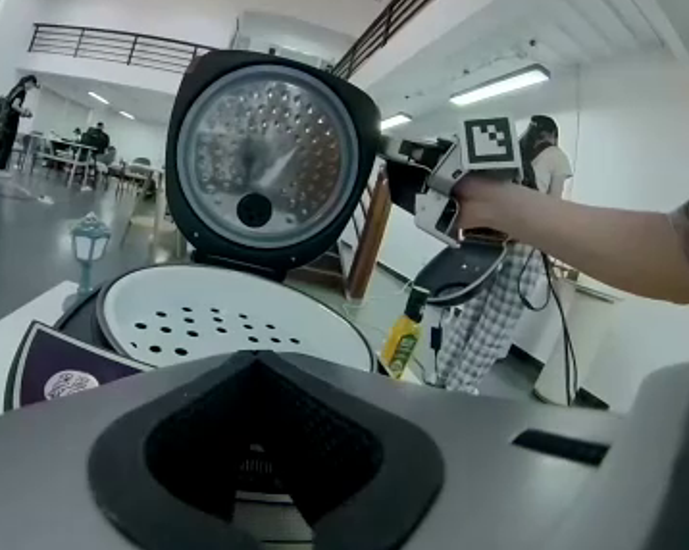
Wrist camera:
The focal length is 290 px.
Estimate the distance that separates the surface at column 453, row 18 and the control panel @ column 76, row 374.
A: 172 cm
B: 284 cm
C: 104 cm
B
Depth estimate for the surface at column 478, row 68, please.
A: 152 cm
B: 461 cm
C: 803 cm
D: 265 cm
D
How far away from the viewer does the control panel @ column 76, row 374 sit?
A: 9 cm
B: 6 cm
A
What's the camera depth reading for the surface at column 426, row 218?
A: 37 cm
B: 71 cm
A
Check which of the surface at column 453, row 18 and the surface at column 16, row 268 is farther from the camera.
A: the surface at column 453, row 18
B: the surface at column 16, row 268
A
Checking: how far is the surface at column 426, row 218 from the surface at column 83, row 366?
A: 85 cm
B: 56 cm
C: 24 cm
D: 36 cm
D
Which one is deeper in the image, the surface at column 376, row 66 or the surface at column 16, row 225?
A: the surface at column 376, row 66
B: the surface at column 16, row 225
A
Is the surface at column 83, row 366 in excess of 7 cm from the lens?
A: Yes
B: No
A
